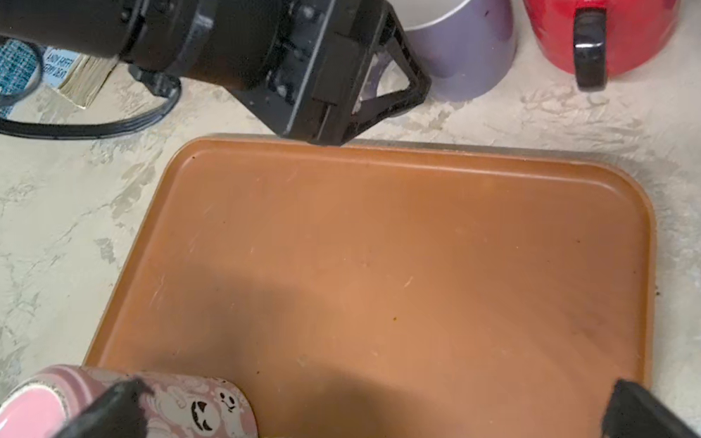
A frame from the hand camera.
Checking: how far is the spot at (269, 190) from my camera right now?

Roughly 377 millimetres from the viewpoint.

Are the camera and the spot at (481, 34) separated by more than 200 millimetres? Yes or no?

Yes.

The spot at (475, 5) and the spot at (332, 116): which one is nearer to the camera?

The spot at (332, 116) is nearer.

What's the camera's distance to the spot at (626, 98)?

The spot at (626, 98) sits about 270 millimetres away.

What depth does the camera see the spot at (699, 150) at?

Its depth is about 244 millimetres.

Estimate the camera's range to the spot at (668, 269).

Its depth is about 237 millimetres.

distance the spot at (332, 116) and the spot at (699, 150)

Estimated: 200 millimetres.

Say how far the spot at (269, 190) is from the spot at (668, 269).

Around 268 millimetres.

